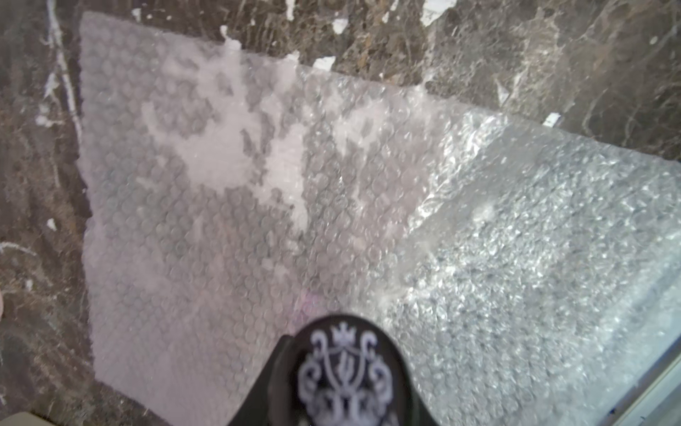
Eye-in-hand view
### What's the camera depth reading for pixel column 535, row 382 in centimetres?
16.2 cm.

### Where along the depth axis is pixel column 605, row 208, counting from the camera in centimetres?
13.1 cm.

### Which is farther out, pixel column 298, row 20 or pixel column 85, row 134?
Pixel column 85, row 134.

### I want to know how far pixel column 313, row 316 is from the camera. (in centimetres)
18.2 cm.

